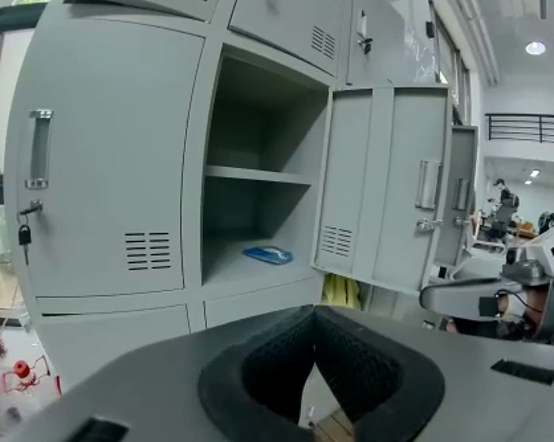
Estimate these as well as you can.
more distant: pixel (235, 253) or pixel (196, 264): pixel (235, 253)
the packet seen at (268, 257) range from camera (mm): 478
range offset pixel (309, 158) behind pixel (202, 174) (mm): 183
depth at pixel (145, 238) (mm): 293
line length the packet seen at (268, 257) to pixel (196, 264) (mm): 182
